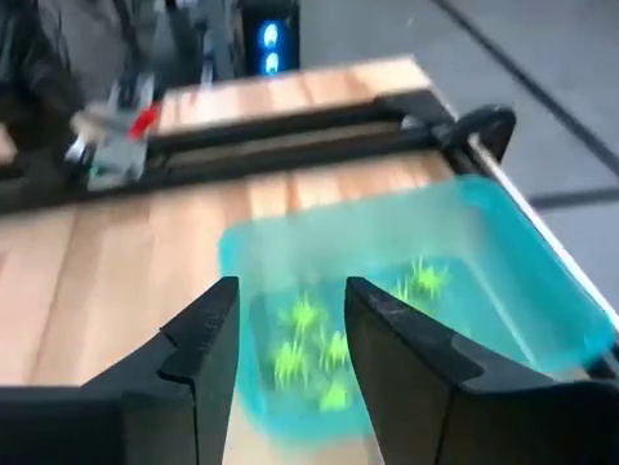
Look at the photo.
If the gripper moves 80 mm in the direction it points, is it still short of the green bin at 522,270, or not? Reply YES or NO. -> YES
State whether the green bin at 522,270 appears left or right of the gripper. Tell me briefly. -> From what I can see, right.
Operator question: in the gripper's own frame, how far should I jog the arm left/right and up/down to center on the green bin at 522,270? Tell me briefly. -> Go 154 mm to the right and 61 mm down.
